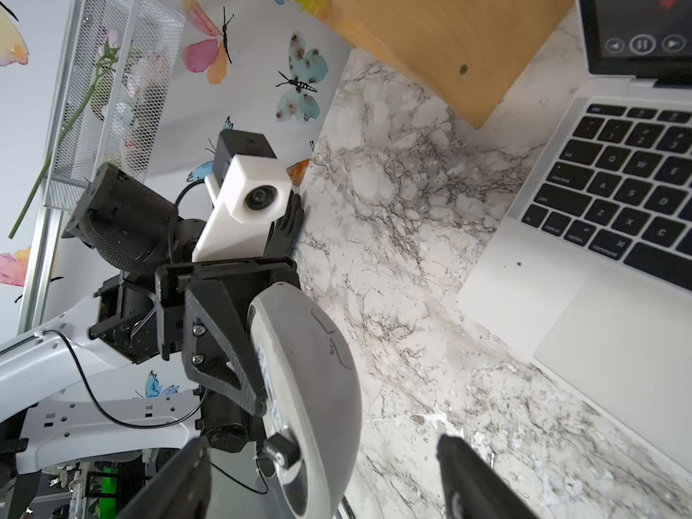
For the fingertips to be even with the receiver at [279, 450], the arm must advance 21 mm.
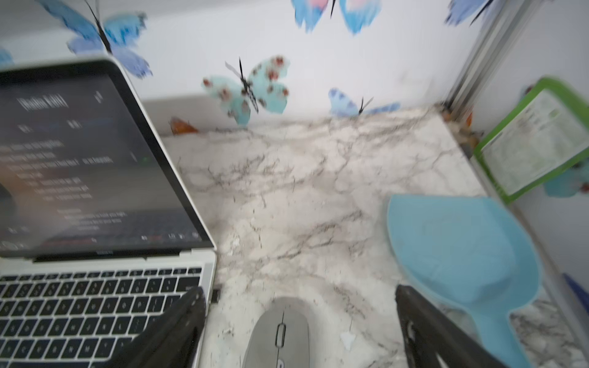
For the fingertips to be even with the wireless mouse receiver at [216, 295], the arm must advance 94 mm.
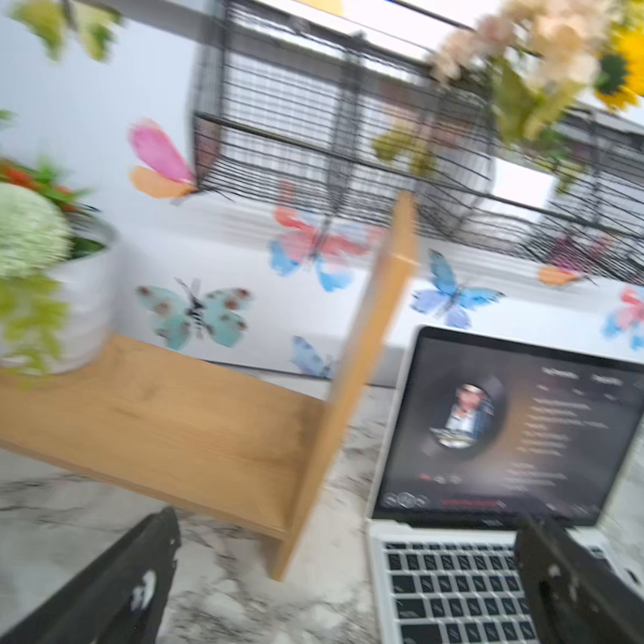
For the fingertips to be even with the laptop at [494, 584], the arm must advance 147 mm.
